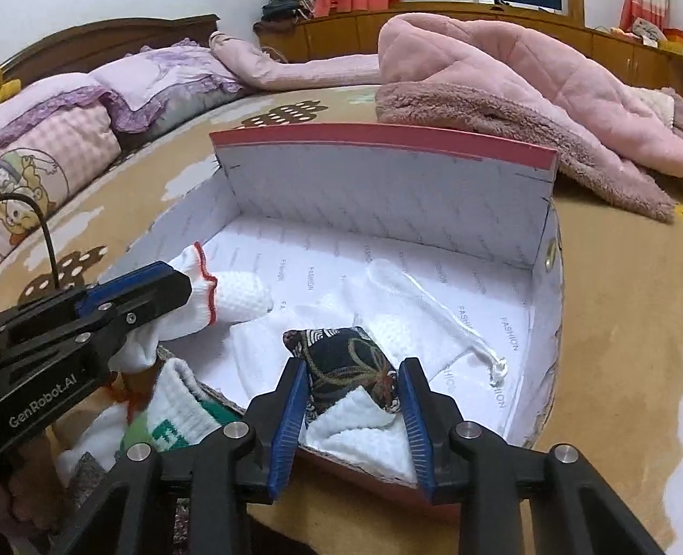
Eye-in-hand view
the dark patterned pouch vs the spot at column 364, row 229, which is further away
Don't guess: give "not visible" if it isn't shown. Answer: the spot at column 364, row 229
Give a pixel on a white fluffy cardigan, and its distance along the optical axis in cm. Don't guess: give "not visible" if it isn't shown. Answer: not visible
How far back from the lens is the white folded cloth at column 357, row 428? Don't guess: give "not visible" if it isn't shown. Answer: 10.5 cm
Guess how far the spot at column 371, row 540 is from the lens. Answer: 10.2 cm
